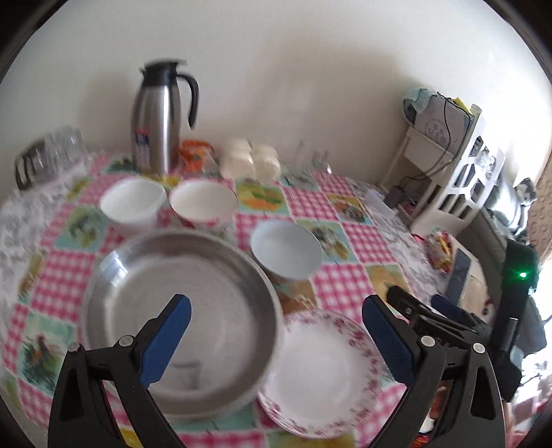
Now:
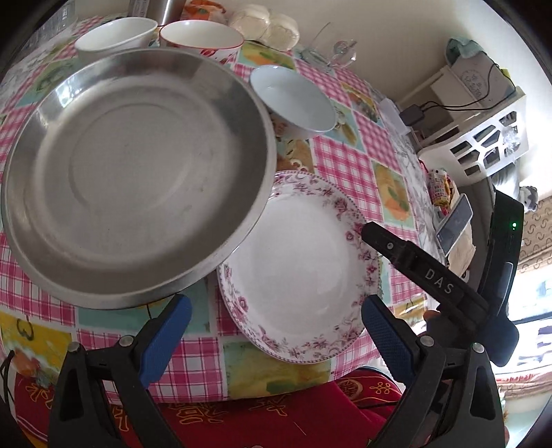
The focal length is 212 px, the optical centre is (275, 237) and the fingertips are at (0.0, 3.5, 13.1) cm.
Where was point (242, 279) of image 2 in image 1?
[274, 392]
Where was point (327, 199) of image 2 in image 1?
[328, 322]
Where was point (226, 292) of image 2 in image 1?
[263, 402]
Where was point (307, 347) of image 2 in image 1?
[329, 427]
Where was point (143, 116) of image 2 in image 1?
[182, 291]
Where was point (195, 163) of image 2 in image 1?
[228, 326]
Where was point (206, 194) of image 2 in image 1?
[240, 347]
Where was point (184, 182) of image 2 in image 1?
[224, 340]
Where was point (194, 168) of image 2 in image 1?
[228, 330]
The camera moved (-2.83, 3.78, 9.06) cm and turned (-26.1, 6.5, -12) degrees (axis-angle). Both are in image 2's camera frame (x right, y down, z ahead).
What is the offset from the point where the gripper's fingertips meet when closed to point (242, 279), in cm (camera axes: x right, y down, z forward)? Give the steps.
Same point in image 1: (274, 392)
Lens distortion: too large to triangulate
Estimated depth ≈ 16.9 cm
Right of the camera ≈ -2.7 cm
Down from the camera ≈ 3.5 cm
Offset = (right, down, depth) - fingertips = (-2.7, 3.5, 16.9) - (0.0, 3.5, 13.1) = (-2.7, 0.0, 3.8) cm
If I closed now, would that point be between the fingertips? no
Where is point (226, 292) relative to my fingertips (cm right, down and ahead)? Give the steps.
Same point in image 1: (263, 402)
Lens distortion: too large to triangulate
Estimated depth ≈ 14.3 cm
Right of the camera ≈ -3.5 cm
Down from the camera ≈ 3.9 cm
Offset = (right, down, depth) - fingertips = (-3.5, 3.9, 14.3) - (0.0, 3.5, 13.1) = (-3.5, 0.4, 1.2) cm
If I closed now, would that point be between the fingertips? maybe
